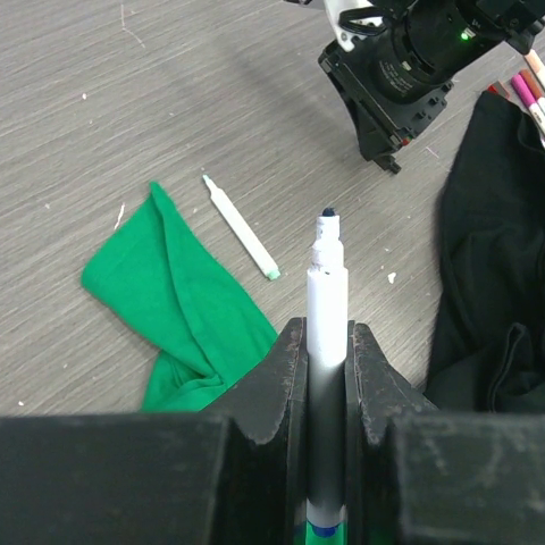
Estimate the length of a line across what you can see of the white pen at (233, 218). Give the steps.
Real size ≈ 11.3 cm
Edges: (203, 177), (276, 278)
Apparent size = √((276 − 203)² + (278 − 177)²) = 125 px
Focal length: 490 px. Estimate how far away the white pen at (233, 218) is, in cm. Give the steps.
Depth = focal length × real size ÷ apparent size = 490 × 11.3 ÷ 125 = 44.3 cm
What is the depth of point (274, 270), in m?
0.415
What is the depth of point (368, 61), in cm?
37.1
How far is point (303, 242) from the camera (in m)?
0.439
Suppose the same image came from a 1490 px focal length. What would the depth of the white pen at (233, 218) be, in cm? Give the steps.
Depth = focal length × real size ÷ apparent size = 1490 × 11.3 ÷ 125 = 134.7 cm
